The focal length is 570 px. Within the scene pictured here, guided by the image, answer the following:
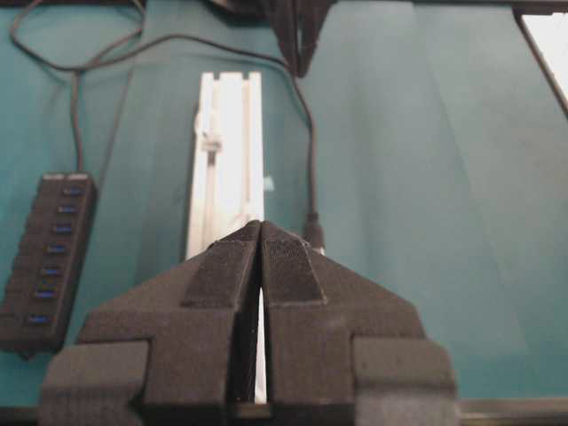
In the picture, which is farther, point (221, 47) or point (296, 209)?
point (221, 47)

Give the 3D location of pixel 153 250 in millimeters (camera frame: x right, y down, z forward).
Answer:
(-98, 34, 465)

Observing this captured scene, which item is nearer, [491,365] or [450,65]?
[491,365]

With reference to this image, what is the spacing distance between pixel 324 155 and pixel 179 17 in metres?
0.288

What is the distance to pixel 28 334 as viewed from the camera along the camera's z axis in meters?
0.400

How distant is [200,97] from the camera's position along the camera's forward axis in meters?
0.594

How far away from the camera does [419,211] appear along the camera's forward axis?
1.626 ft

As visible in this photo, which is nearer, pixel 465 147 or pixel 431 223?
pixel 431 223

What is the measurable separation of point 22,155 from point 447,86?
0.443m

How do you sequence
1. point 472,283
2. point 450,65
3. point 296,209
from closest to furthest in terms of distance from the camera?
point 472,283 < point 296,209 < point 450,65

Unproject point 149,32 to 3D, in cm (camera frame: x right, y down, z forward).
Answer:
(-14.6, -21.0, 66.8)

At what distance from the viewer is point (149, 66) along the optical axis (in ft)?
2.065

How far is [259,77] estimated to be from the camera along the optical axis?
598 mm

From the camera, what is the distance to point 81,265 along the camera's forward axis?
455 mm

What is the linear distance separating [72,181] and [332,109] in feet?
0.870

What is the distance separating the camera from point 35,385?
1.292 ft

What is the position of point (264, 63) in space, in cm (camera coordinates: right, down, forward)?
(-0.9, -16.4, 63.3)

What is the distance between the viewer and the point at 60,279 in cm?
42.9

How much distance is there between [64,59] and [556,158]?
53.2 cm

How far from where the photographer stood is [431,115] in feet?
1.906

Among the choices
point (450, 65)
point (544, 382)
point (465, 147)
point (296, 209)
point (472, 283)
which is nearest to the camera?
point (544, 382)

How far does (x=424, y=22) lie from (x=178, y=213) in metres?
0.412

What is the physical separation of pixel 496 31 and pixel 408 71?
0.150 meters
